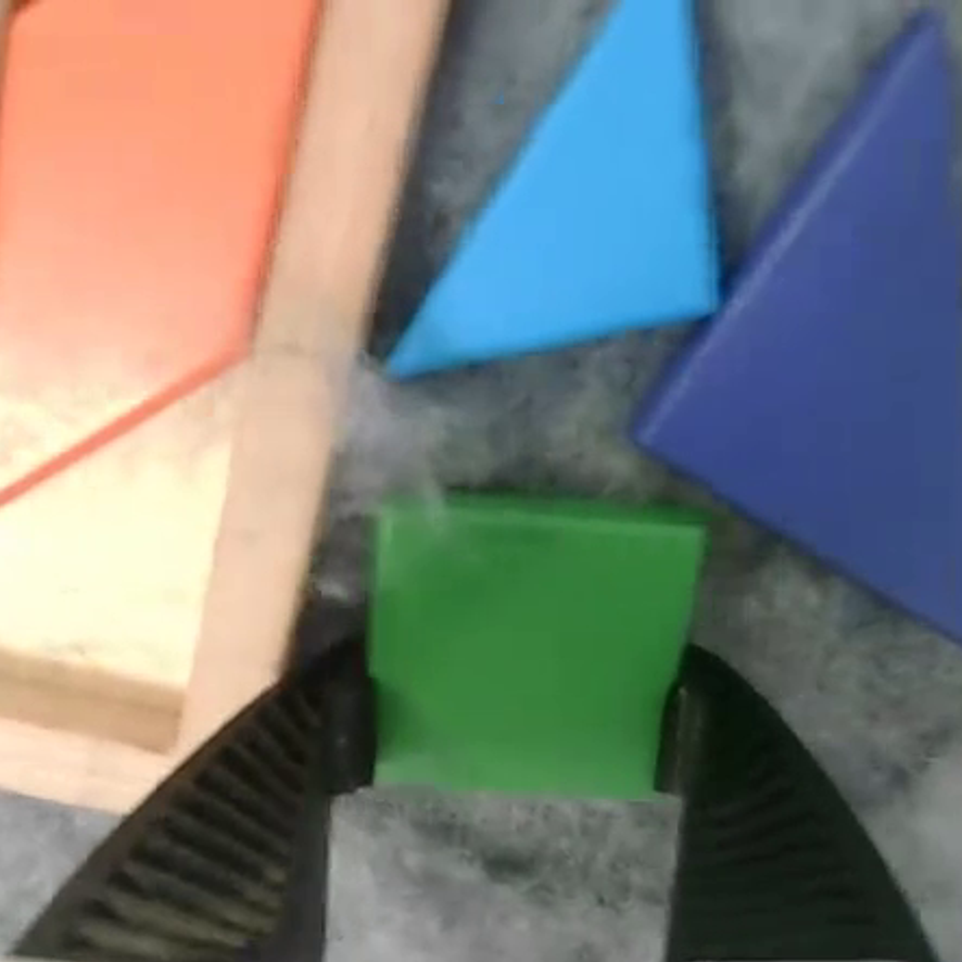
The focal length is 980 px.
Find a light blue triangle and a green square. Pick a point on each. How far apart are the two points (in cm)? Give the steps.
Light blue triangle: pixel (591, 207), depth ~ 9.3 cm
Green square: pixel (537, 646), depth ~ 11.0 cm
Gap in the image plane ~ 4.4 cm
Depth gap = 11.0 - 9.3 = 1.7 cm
Straight-line distance = sqrt(gap in the image plane**2 + depth gap**2) = sqrt(4.4**2 + 1.7**2) = 4.7 cm
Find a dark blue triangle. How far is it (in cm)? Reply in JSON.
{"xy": [841, 413], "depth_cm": 10.0}
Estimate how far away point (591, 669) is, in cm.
11.1
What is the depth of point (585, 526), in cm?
10.4
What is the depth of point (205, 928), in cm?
8.0
